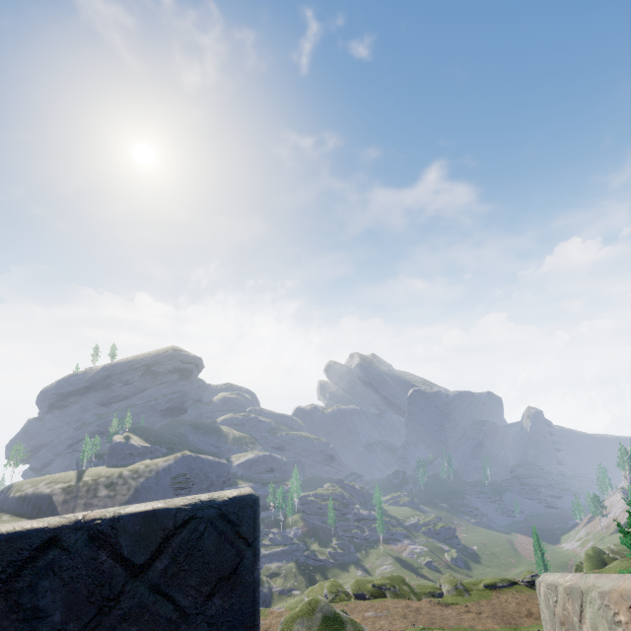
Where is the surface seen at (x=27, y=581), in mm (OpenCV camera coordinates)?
(-863, 795, 944)

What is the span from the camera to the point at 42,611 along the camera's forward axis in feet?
3.09

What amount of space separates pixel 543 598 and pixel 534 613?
7073cm

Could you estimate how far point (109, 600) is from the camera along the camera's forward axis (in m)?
1.01

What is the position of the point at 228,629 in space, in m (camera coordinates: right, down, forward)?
(-0.31, 1.10, 1.11)

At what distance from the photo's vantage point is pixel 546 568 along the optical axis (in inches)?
3120

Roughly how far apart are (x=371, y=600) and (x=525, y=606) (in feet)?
79.5

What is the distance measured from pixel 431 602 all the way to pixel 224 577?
6646 centimetres

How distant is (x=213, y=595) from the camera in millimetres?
1117

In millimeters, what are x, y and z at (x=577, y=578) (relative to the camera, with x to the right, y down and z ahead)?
(826, 829, 995)

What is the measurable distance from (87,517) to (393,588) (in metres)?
65.8

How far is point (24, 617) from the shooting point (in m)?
0.92

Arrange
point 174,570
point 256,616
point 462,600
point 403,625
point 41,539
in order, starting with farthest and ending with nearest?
point 462,600 > point 403,625 > point 256,616 > point 174,570 > point 41,539

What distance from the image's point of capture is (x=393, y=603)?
46.3 metres

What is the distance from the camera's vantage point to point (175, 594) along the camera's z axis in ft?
3.53

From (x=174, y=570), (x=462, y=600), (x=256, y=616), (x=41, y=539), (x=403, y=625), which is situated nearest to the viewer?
(x=41, y=539)

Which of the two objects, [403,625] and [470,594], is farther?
[470,594]

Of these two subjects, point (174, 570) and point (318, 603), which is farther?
point (318, 603)

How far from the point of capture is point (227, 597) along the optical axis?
1132 millimetres

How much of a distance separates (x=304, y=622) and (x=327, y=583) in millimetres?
23871

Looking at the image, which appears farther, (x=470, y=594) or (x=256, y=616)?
(x=470, y=594)

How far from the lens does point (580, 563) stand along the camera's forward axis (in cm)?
7600

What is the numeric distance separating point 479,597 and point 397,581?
515 inches
